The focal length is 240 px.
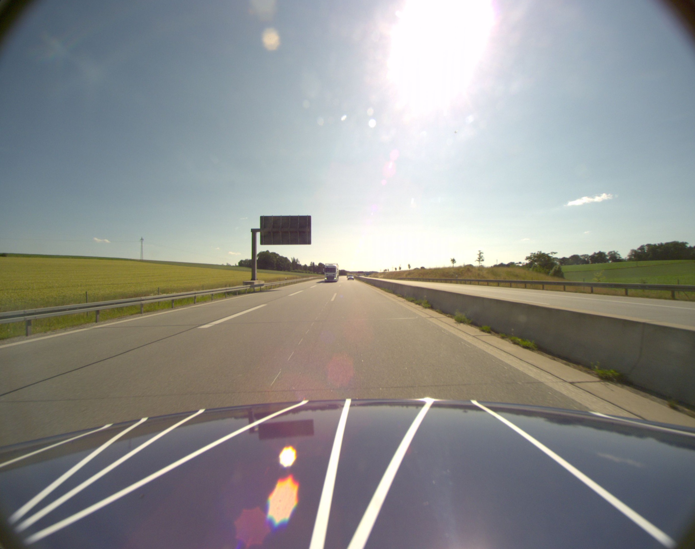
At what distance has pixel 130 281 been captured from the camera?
43.0 m

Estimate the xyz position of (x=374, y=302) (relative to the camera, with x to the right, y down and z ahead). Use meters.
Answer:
(1.43, 1.43, 13.76)

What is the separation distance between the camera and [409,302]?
13096 mm

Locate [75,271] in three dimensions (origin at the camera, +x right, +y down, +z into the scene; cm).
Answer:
(-6825, -146, 6095)

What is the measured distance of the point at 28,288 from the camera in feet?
86.6

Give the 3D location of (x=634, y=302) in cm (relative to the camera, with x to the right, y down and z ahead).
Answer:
(1453, 127, 1241)

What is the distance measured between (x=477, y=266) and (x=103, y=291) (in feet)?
190

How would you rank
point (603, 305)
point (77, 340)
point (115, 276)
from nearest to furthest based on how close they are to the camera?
point (77, 340) < point (603, 305) < point (115, 276)

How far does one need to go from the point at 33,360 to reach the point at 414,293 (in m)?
13.7

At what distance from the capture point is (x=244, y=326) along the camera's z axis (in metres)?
8.38

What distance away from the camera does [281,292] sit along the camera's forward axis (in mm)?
24566

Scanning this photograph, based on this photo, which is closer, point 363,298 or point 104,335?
point 104,335

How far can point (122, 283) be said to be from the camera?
3734 cm

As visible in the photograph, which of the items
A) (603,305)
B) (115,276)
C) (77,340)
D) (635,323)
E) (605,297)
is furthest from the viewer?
(115,276)

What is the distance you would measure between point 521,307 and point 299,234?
2743 centimetres

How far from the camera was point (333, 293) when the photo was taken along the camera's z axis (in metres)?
20.7

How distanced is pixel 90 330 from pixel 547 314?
16933 mm

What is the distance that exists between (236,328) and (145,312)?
832 cm

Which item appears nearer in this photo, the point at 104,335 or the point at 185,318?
the point at 104,335

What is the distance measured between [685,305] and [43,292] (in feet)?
155

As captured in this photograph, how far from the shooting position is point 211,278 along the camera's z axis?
54.7m

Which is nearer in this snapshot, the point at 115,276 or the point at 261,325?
the point at 261,325

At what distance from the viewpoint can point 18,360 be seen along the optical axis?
538cm
